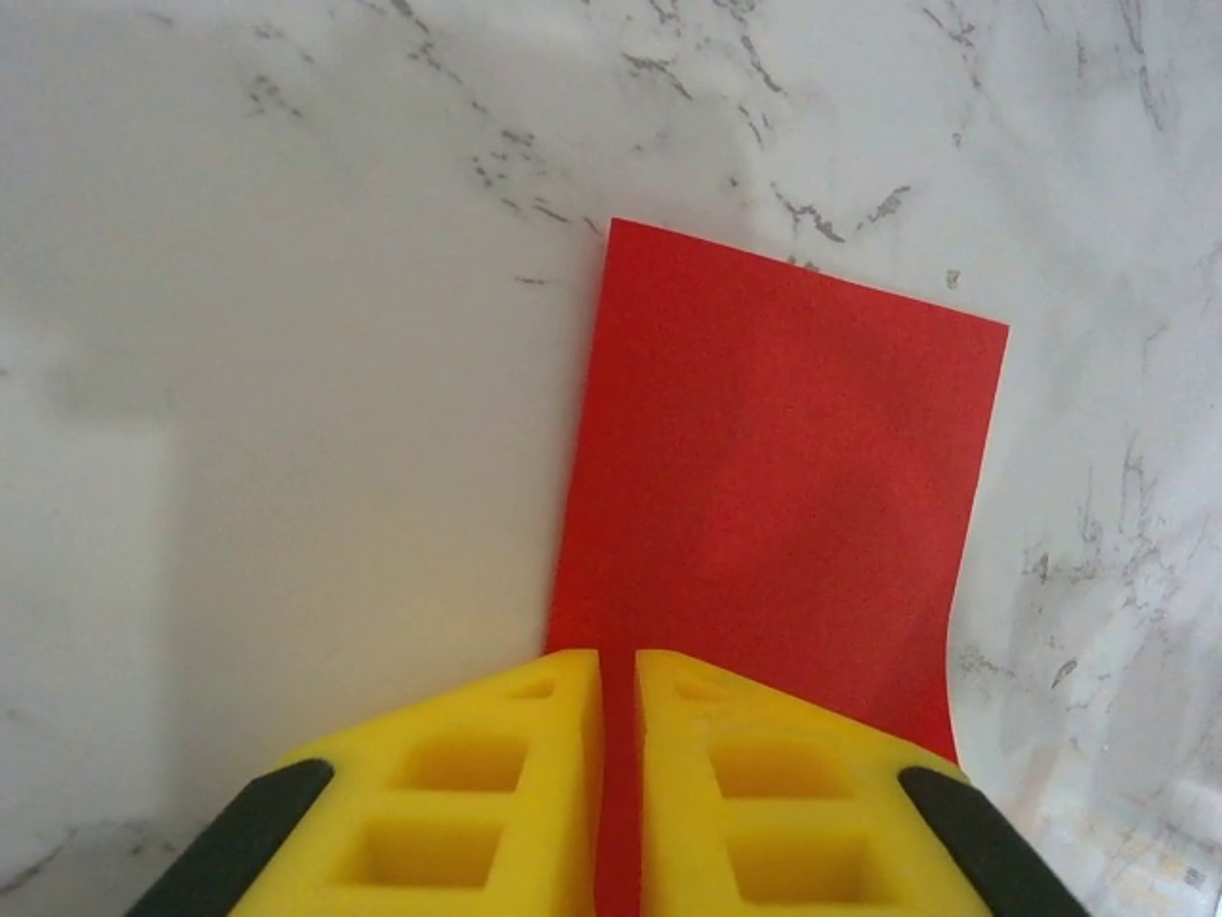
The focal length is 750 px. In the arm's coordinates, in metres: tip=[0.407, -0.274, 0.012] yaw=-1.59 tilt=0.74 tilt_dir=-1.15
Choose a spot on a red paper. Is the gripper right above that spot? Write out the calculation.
Red paper: pixel (787, 419)
Going straight down, the gripper lands at: (616, 688)
Error right in the image ~ 0.029 m
Error up in the image ~ 0.032 m
Image right, in the arm's axes = (cos(yaw), sin(yaw)) = (cos(-1.59), sin(-1.59)) = (-0.019, -1.000)
Image up, in the arm's axes = (-sin(yaw), cos(yaw)) = (1.000, -0.019)
Move = error right * image right + error up * image up = 0.029 * (-0.019, -1.000) + 0.032 * (1.000, -0.019) = (0.031, -0.030) m
Target = tip + move = (0.407, -0.274) + (0.031, -0.030) = (0.438, -0.304) m
Length of the move = sqrt(0.031**2 + (-0.030)**2) = 0.043 m
Lined up (within 0.02 m)? 0.043 >= 0.02, so no
